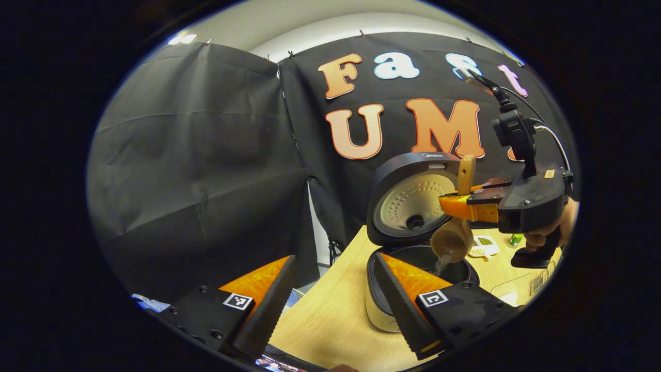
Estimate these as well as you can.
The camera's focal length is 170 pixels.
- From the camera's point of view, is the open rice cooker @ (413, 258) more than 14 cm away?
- yes
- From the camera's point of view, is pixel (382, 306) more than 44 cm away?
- no
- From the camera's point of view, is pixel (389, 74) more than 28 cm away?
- yes
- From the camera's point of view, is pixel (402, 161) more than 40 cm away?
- no
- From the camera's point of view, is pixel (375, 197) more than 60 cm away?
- no
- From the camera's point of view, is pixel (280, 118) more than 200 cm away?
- no
